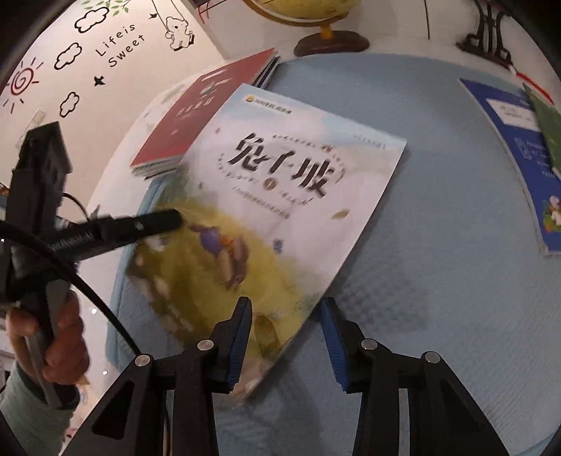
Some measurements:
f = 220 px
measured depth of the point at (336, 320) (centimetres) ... 9.2
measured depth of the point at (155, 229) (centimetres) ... 13.5
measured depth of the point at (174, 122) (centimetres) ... 22.9
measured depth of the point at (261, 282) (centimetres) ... 12.8
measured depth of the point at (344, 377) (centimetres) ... 6.8
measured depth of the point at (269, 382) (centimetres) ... 11.3
